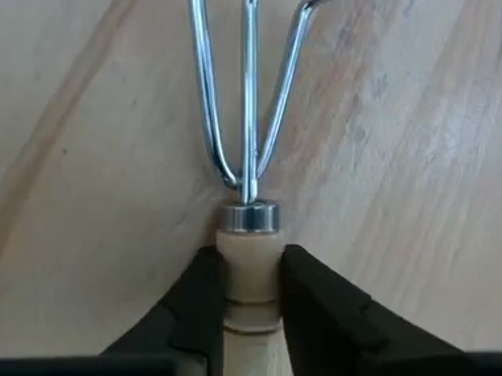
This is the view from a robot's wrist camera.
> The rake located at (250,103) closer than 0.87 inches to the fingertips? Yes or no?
no
